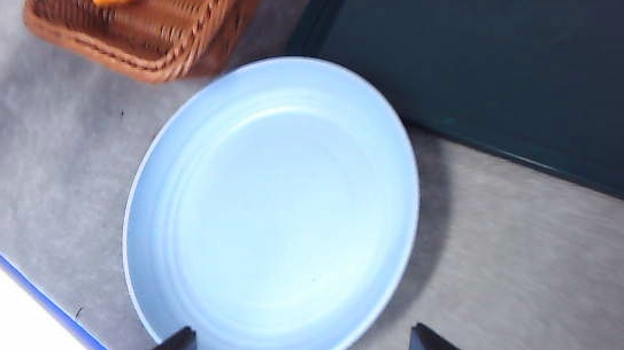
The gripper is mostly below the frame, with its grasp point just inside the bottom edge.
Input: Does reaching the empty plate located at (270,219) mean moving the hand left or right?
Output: left
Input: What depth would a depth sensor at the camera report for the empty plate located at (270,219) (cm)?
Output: 32.6 cm
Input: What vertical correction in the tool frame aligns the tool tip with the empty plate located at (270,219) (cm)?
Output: 4.7 cm down
